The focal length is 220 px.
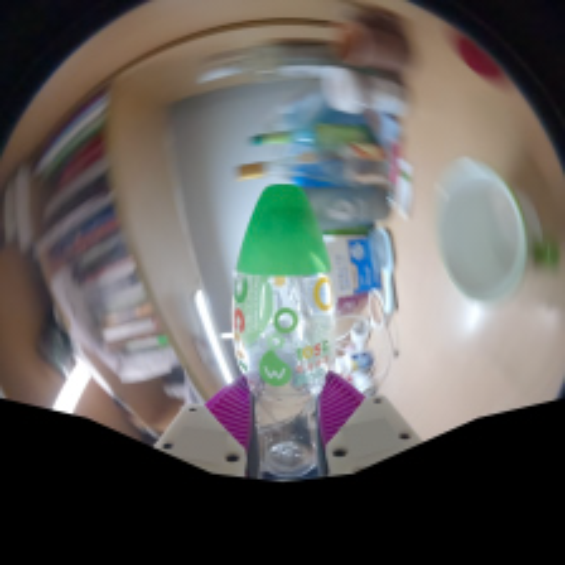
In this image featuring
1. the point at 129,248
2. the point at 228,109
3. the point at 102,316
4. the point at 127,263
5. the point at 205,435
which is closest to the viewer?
the point at 205,435

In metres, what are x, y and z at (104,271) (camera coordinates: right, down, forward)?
(-0.363, -0.021, 0.337)

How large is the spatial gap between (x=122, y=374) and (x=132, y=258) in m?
0.41

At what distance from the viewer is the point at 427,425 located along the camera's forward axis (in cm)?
27.0

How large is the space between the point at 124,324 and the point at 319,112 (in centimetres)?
57.9

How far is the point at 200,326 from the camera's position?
465mm

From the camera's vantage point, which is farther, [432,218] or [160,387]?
[160,387]

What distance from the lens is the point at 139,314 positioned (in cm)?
37.4

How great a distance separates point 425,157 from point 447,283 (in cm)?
18.4

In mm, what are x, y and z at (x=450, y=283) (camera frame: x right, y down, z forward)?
(230, 3, 238)

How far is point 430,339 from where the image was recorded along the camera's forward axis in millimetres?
295

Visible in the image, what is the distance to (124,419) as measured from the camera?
0.60m

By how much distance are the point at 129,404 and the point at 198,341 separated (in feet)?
1.43

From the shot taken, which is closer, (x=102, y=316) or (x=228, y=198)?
(x=102, y=316)

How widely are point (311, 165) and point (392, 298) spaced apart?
301 mm

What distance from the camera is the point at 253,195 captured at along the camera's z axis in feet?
2.00

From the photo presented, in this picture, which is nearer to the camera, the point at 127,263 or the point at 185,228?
the point at 127,263

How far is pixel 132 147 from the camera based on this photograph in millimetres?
256

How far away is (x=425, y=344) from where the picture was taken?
310mm

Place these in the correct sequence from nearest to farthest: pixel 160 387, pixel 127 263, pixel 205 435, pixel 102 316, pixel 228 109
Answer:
pixel 205 435 → pixel 127 263 → pixel 102 316 → pixel 228 109 → pixel 160 387

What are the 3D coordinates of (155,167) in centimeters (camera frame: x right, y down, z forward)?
(-26.4, -23.5, 35.3)

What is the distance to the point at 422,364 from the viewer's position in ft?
1.04

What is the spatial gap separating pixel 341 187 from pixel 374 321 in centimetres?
33.8
